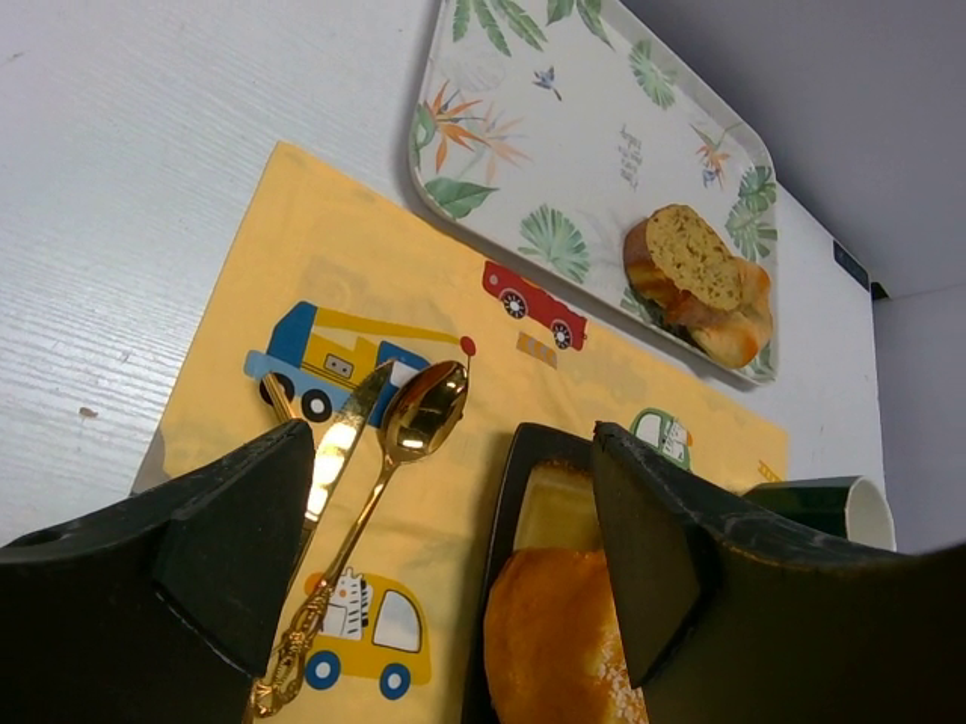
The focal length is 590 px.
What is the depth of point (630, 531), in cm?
11.2
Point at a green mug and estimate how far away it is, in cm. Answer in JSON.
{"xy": [847, 506], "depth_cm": 43.4}
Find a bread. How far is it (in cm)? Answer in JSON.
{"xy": [679, 263], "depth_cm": 48.7}
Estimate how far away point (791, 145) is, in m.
0.697
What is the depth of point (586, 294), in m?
0.471
